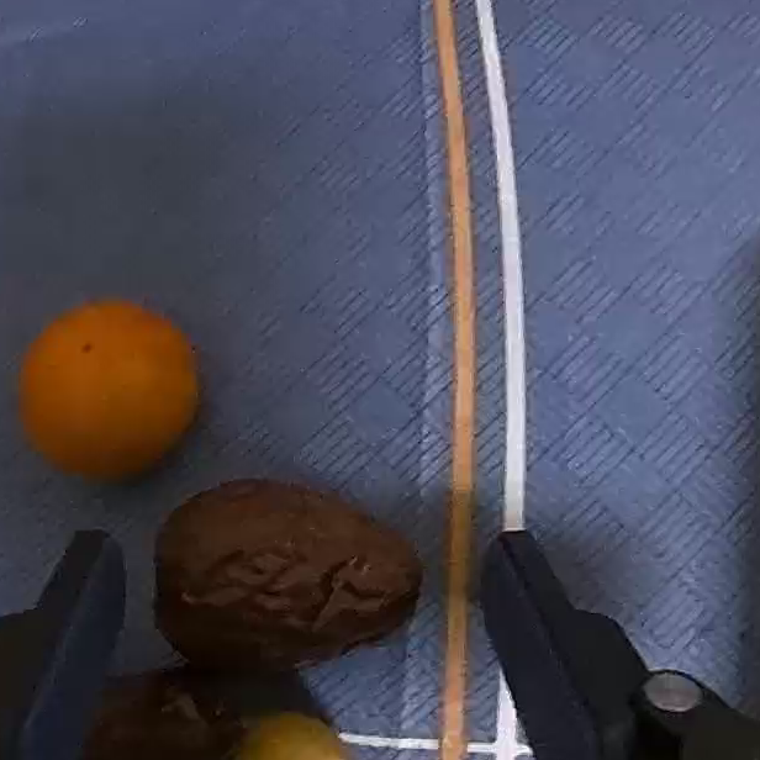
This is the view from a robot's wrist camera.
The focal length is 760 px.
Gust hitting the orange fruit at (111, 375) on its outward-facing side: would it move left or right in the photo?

right

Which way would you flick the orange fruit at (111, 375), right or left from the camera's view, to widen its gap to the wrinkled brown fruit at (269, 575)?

left

